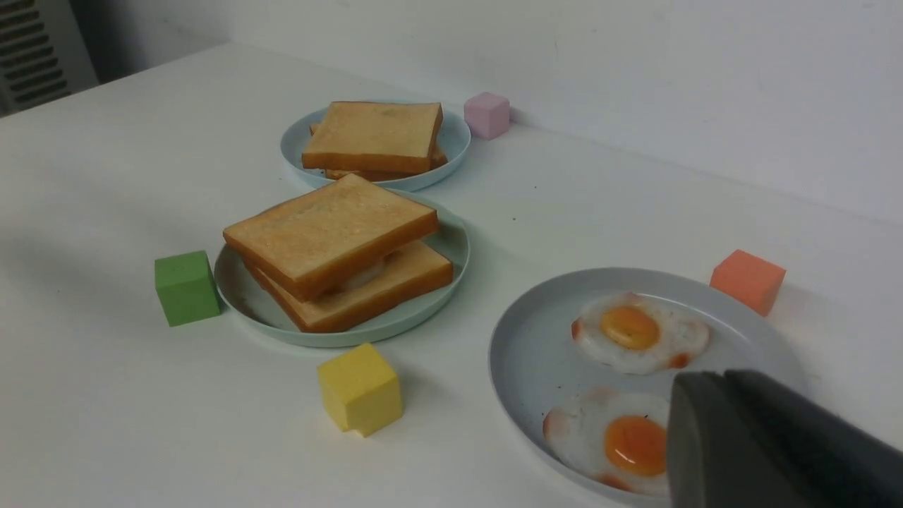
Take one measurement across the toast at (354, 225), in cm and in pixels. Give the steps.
Physical span: about 12.0 cm
Edges: (259, 267), (412, 200)
Span in the image = sqrt((412 - 259)^2 + (267 - 200)^2) = 167 px
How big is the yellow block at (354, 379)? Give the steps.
Physical span: about 4.9 cm
Edges: (342, 354), (379, 428)
Span in the image = sqrt((379 - 342)^2 + (428 - 354)^2) = 83 px
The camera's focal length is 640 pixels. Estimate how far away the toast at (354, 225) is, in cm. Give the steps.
Distance from the camera = focal length * physical span / span in the image = 640 * 12.0 / 167 = 46.0 cm
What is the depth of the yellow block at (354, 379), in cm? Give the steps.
Distance from the camera = focal length * physical span / span in the image = 640 * 4.9 / 83 = 37.8 cm
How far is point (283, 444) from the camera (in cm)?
37.6
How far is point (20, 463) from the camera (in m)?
0.368
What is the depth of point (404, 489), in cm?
35.2
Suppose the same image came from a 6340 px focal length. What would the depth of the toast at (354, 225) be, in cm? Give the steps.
Distance from the camera = focal length * physical span / span in the image = 6340 * 12.0 / 167 = 455.6 cm
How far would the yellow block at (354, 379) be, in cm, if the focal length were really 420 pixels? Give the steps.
Distance from the camera = focal length * physical span / span in the image = 420 * 4.9 / 83 = 24.8 cm
